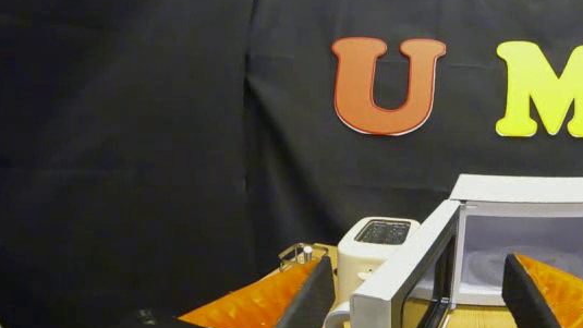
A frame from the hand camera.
Along the camera's viewing axis, the surface at 315,46 is 0.927m out.
Between the surface at 173,191 and the surface at 412,104, the distance is 0.669m.
Measured from the camera, the surface at 160,92 is 0.806m away.
Looking at the surface at 241,13 and the surface at 449,218, the camera sits closer to the surface at 449,218.
A string stretched from the surface at 160,92 to the surface at 320,202 would measure 0.526m.
A straight line from the surface at 315,46 to the surface at 241,13 would be 0.248m long.
The surface at 320,202 lies at roughly 0.955m from the camera.
The surface at 173,191 appears at a camera distance of 0.861m.
